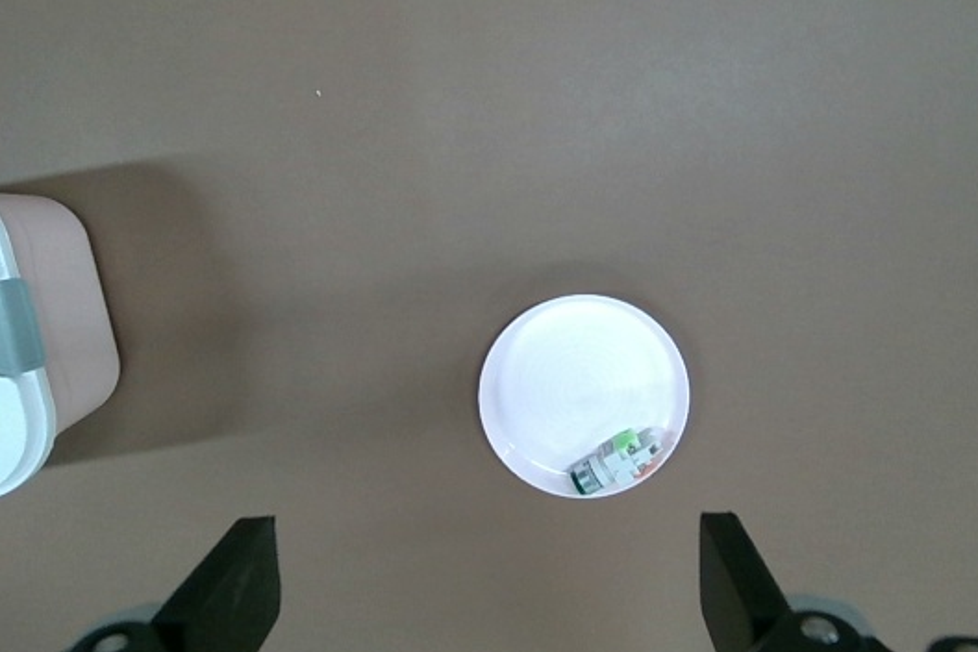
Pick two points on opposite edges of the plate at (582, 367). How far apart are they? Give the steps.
True span: about 18.4 cm
Edge pixels: (480, 396), (688, 396)
Span in the image = 688 - 480 = 208 px
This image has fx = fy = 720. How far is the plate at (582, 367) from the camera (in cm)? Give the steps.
Distance from the camera = focal length * true span / span in the image = 720 * 18.4 / 208 = 63.7 cm
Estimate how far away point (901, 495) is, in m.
0.655
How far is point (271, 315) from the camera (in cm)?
64.3
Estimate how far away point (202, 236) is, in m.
0.634
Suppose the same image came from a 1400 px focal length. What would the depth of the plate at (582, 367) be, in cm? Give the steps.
Distance from the camera = focal length * true span / span in the image = 1400 * 18.4 / 208 = 123.8 cm
